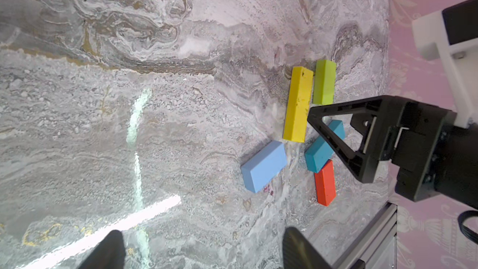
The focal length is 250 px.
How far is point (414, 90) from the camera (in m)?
0.559
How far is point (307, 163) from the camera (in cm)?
35.6
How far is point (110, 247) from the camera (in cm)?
8.3
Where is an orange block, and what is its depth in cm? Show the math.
Position in the image: (325, 182)
Opposite edges: (323, 166), (327, 205)
Size in pixels = sqrt((327 - 323)^2 + (205 - 166)^2) = 39 px
True size ≈ 6.0 cm
Distance = focal length * true size / size in pixels = 250 * 6.0 / 39 = 38.5 cm
